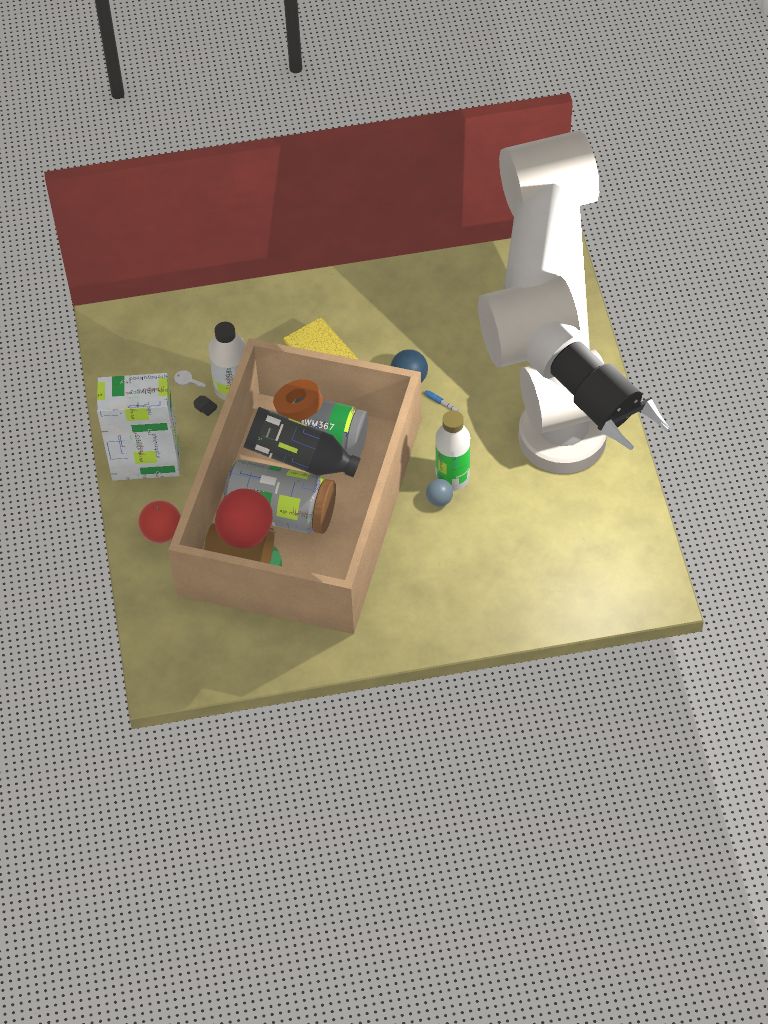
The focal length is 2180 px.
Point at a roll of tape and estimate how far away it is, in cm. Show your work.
Pixel: (295, 393)
Endpoints: (277, 410), (318, 390)
Size in the image = sqrt((318 - 277)^2 + (410 - 390)^2) = 46 px
True size ≈ 6.6 cm
Distance = focal length * true size / size in the image = 2180 * 6.6 / 46 = 312.8 cm
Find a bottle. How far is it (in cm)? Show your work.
Pixel: (298, 445)
Endpoints: (251, 427), (357, 467)
Size in the image = sqrt((357 - 251)^2 + (467 - 427)^2) = 113 px
True size ≈ 16.0 cm
Distance = focal length * true size / size in the image = 2180 * 16.0 / 113 = 308.7 cm
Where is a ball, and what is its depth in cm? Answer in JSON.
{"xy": [439, 492], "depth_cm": 312.7}
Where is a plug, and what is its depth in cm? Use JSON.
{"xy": [205, 405], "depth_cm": 325.4}
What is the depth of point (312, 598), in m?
2.989
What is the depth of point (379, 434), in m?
3.228
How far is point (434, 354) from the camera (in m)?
3.313
